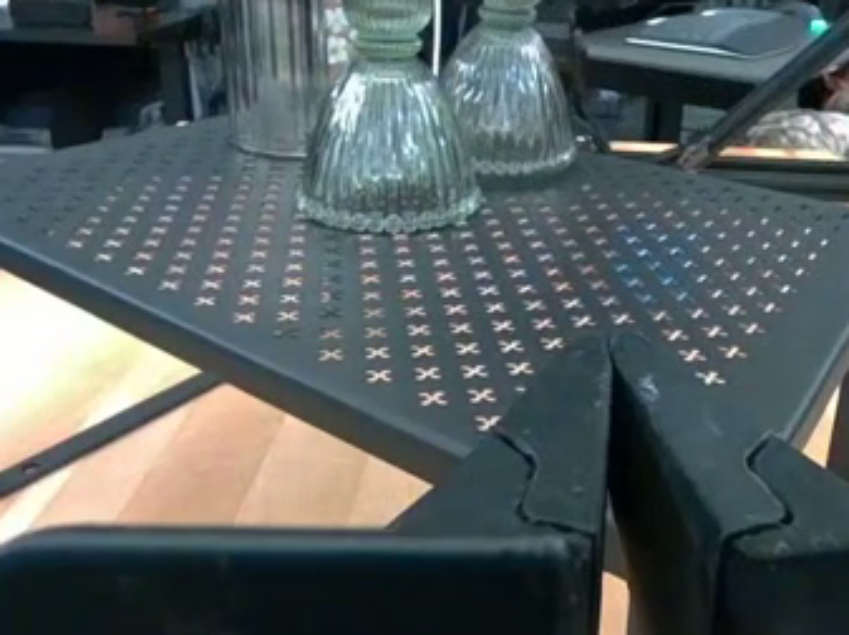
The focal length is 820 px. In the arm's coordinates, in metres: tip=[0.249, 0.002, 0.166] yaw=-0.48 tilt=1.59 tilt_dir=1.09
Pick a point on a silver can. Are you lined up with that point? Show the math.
Silver can: pixel (283, 31)
Going straight down, the gripper lands: below the picture
Offset right in the picture ≈ -0.113 m
Offset up in the picture ≈ 0.252 m
Picture right, in the arm's axes = (cos(yaw), sin(yaw)) = (cos(-0.48), sin(-0.48)) = (0.887, -0.462)
Picture up, in the arm's axes = (-sin(yaw), cos(yaw)) = (0.462, 0.887)
Move = offset right × picture right + offset up × picture up = -0.113 × (0.887, -0.462) + 0.252 × (0.462, 0.887) = (0.016, 0.276) m
Target = tip + move = (0.249, 0.002) + (0.016, 0.276) = (0.265, 0.278) m
Length of the move = √(0.016² + 0.276²) = 0.276 m
Lined up (within 0.02 m)? 0.276 ≥ 0.02, so no
